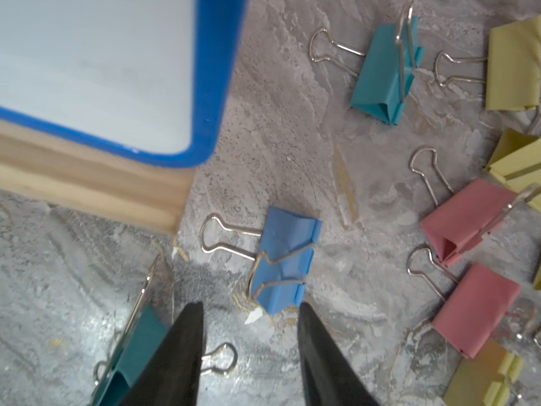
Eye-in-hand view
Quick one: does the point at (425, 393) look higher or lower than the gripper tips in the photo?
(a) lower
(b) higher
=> (a)
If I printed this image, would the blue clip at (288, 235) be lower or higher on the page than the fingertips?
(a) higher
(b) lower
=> (a)
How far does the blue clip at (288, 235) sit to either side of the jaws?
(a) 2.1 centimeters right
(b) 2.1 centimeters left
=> (a)
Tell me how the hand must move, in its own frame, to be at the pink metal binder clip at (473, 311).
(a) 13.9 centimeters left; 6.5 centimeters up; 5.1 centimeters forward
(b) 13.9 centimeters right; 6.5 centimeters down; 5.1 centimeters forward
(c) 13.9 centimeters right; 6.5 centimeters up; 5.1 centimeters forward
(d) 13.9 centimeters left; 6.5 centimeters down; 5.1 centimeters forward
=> (b)
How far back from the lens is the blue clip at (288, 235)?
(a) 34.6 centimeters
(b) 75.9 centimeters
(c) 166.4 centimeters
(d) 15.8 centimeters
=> (d)
